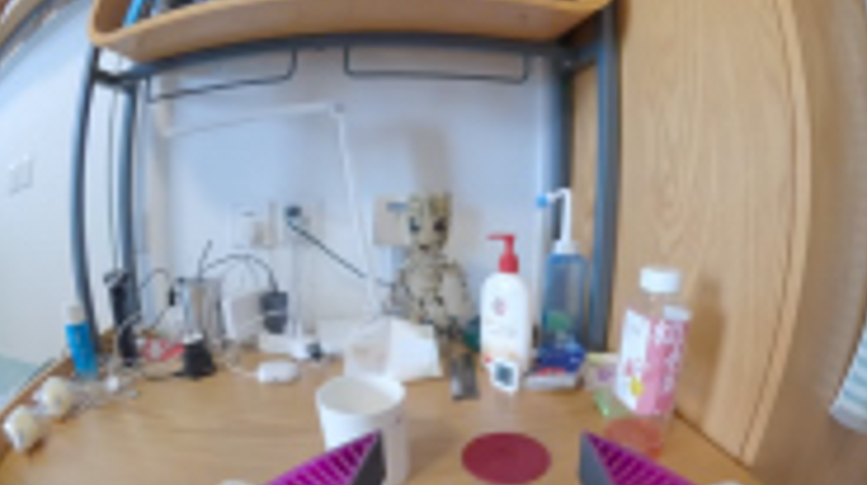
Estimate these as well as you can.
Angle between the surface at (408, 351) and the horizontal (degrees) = 69
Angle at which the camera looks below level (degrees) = 7
